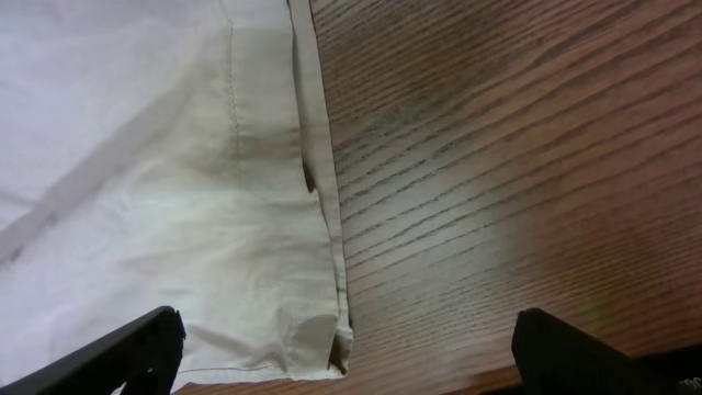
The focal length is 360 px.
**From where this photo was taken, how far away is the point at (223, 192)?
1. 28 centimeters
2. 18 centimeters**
2. 18 centimeters

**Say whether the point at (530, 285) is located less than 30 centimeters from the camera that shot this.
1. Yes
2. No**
1. Yes

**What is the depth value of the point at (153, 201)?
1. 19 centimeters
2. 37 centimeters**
1. 19 centimeters

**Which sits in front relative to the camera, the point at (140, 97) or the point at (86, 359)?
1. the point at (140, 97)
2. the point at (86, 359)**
2. the point at (86, 359)

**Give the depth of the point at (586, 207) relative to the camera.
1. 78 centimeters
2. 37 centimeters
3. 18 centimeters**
3. 18 centimeters

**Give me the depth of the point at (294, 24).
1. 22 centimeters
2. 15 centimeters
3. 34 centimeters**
2. 15 centimeters

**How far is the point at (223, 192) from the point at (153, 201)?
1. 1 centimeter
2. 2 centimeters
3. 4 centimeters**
3. 4 centimeters

